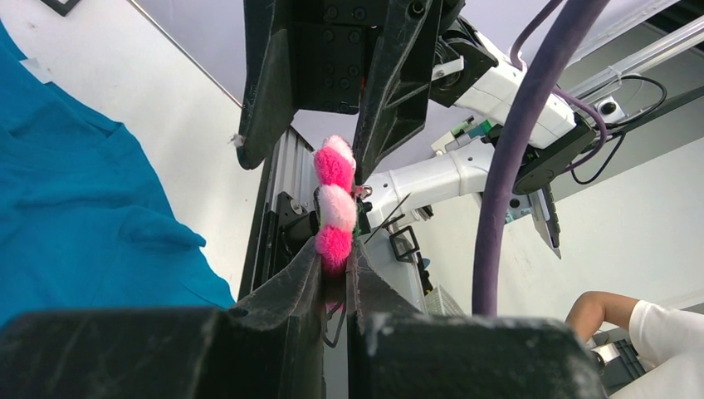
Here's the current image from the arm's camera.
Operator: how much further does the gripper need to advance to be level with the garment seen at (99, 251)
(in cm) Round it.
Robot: Roughly 8 centimeters
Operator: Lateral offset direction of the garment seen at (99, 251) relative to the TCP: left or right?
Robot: Left
